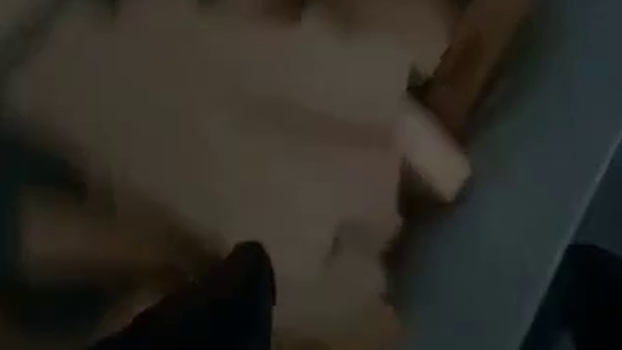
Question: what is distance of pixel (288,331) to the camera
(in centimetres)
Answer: 17.0 cm

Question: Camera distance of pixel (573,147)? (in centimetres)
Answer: 17.7 cm

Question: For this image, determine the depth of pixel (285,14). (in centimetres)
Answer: 15.8 cm

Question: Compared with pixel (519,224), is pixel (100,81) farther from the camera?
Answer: No

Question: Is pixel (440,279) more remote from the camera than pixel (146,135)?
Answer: Yes

